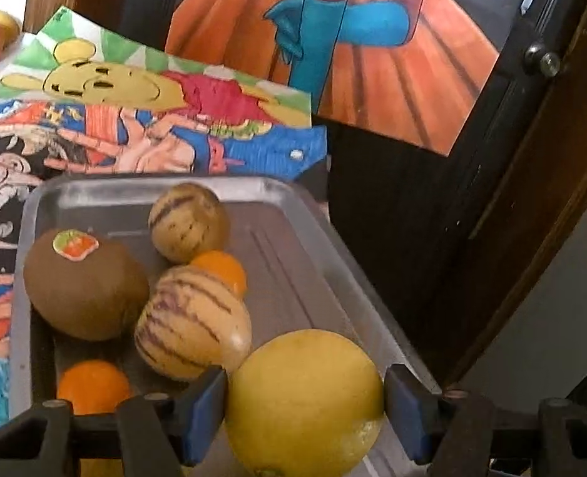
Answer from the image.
[request] Who's closer to the camera, the surface at (452, 268) or the surface at (530, 194)?
[1] the surface at (530, 194)
[2] the surface at (452, 268)
[reply] [1]
[request] Work out how far the surface at (35, 145) is from the surface at (248, 78).
[1] 781 millimeters
[2] 326 millimeters
[3] 504 millimeters
[reply] [2]
[request] Depth estimate for the surface at (129, 322), please.
[1] 405 millimeters
[2] 820 millimeters
[3] 200 millimeters
[reply] [3]
[request] Using depth, how far is the surface at (530, 194) from the surface at (177, 85)?
[1] 671 millimeters
[2] 344 millimeters
[reply] [1]
[request] The surface at (234, 431) — depth?
[1] 76 millimeters
[2] 220 millimeters
[3] 129 millimeters
[4] 44 millimeters
[reply] [3]
[request] Need the closer of the surface at (35, 145) and the surface at (177, 85) to the camera.
[1] the surface at (35, 145)
[2] the surface at (177, 85)
[reply] [1]
